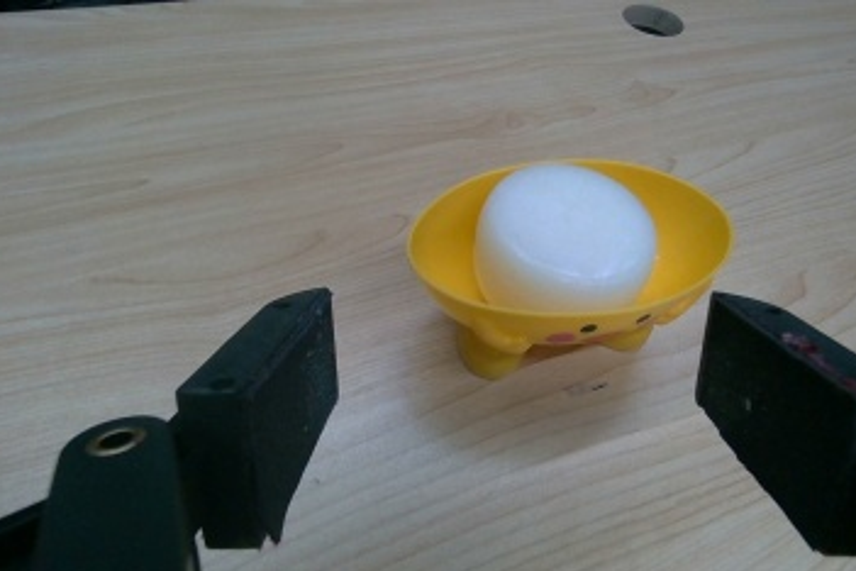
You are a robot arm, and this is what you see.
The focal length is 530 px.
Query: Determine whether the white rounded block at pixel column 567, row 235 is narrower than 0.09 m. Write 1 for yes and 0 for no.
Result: 1
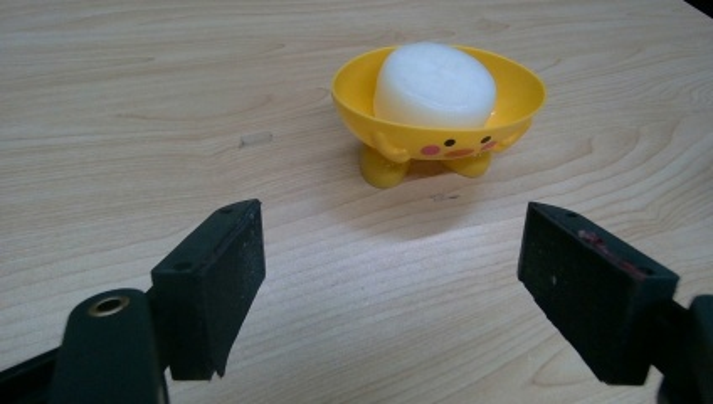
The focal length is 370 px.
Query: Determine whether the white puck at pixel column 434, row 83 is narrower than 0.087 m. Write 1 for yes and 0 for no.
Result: 1
